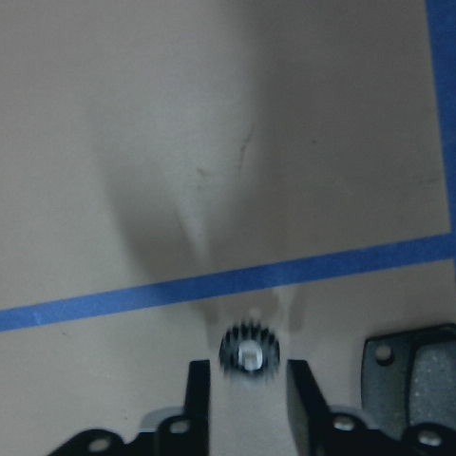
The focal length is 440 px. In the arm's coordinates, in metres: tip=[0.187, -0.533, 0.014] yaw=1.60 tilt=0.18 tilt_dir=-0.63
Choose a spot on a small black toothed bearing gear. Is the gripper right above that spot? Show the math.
Small black toothed bearing gear: at (250, 351)
Where the gripper would land: (249, 365)
Error right in the picture ≈ 0.000 m
Error up in the picture ≈ 0.006 m
Picture right, in the arm's axes = (cos(yaw), sin(yaw)) = (cos(1.60), sin(1.60)) = (-0.029, 1.000)
Picture up, in the arm's axes = (-sin(yaw), cos(yaw)) = (-1.000, -0.029)
Move = error right · picture right + error up · picture up = 0.000 · (-0.029, 1.000) + 0.006 · (-1.000, -0.029) = (-0.006, 0.000) m
Goal = tip + move = (0.187, -0.533) + (-0.006, 0.000) = (0.181, -0.533) m
Length of the move = √((-0.006)² + 0.000²) = 0.006 m
Lined up (within 0.02 m)? 0.006 < 0.02, so yes
